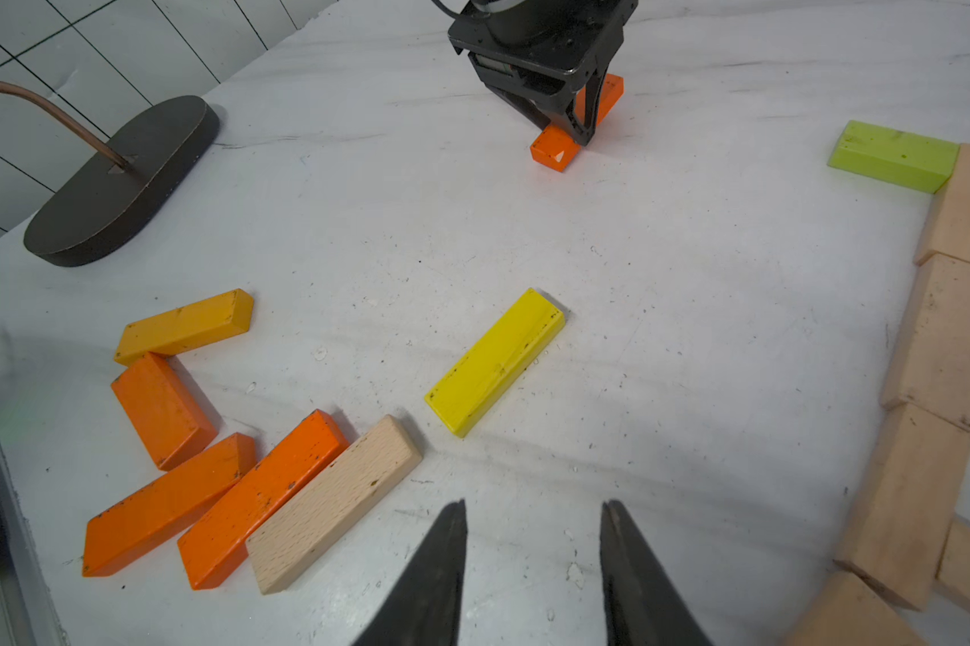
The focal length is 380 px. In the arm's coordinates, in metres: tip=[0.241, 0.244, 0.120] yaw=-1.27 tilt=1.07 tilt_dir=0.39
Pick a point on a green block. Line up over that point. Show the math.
Green block: pixel (891, 155)
Spot straight below the gripper: (569, 551)
Offset right in the image ≈ 0.216 m
Offset up in the image ≈ 0.199 m
Image right, in the arm's axes = (cos(yaw), sin(yaw)) = (cos(-1.27), sin(-1.27)) = (0.296, -0.955)
Image up, in the arm's axes = (-sin(yaw), cos(yaw)) = (0.955, 0.296)
Move = offset right × image right + offset up × image up = 0.216 × (0.296, -0.955) + 0.199 × (0.955, 0.296) = (0.254, -0.147) m
Target = tip + move = (0.241, 0.244) + (0.254, -0.147) = (0.495, 0.097) m
Distance to move = √(0.254² + (-0.147)²) = 0.293 m
Lined up to begin with (within 0.02 m)? 0.293 ≥ 0.02, so no
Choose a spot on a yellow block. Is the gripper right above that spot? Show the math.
Yellow block: pixel (495, 362)
Spot straight below the gripper: (569, 551)
Offset right in the image ≈ -0.037 m
Offset up in the image ≈ 0.086 m
Image right, in the arm's axes = (cos(yaw), sin(yaw)) = (cos(-1.27), sin(-1.27)) = (0.296, -0.955)
Image up, in the arm's axes = (-sin(yaw), cos(yaw)) = (0.955, 0.296)
Move = offset right × image right + offset up × image up = -0.037 × (0.296, -0.955) + 0.086 × (0.955, 0.296) = (0.071, 0.061) m
Target = tip + move = (0.241, 0.244) + (0.071, 0.061) = (0.312, 0.305) m
Distance to move = √(0.071² + 0.061²) = 0.094 m
Lined up (within 0.02 m)? 0.094 ≥ 0.02, so no
